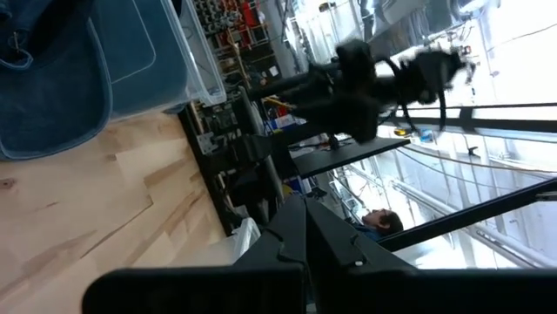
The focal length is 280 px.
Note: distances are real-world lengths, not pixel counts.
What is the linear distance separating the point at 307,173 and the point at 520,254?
3.584 m

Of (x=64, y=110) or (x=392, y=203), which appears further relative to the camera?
(x=392, y=203)

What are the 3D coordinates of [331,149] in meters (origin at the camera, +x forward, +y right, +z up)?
(1.280, 0.228, 0.046)

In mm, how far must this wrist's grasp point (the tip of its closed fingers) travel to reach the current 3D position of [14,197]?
246

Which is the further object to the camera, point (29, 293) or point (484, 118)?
point (484, 118)

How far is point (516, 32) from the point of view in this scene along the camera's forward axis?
266.4cm

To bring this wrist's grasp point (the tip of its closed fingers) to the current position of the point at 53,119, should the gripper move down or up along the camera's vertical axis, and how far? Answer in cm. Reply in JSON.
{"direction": "up", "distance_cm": 5.8}

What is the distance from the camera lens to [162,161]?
19.89 inches

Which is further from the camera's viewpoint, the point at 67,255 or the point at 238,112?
the point at 238,112

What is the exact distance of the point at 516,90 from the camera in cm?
276.3

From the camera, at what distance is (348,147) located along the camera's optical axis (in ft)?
3.935

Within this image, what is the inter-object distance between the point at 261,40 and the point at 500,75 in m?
3.488

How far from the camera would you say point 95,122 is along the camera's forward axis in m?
0.293

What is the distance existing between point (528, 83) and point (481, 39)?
71.9 cm

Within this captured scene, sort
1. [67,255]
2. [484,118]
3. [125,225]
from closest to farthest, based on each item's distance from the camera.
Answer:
[67,255] → [125,225] → [484,118]

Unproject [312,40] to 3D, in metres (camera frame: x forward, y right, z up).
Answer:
(4.844, 0.551, 2.051)

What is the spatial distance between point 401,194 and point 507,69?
95.34 inches

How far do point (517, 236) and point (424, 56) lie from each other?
4.106m

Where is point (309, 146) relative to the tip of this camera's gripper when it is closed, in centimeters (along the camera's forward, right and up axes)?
(127.9, 13.0, 8.6)

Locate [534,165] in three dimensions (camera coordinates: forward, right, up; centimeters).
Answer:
(288.2, 262.7, -5.7)

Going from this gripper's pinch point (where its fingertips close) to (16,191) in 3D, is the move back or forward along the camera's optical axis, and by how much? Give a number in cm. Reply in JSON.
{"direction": "forward", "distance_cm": 11.4}

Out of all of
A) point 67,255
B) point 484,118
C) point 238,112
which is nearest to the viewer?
point 67,255

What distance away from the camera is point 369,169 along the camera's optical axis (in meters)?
4.674

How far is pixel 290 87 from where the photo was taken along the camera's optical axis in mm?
1112

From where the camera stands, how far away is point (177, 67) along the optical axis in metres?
0.304

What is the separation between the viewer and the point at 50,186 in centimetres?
25.4

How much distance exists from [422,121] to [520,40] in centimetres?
115.3
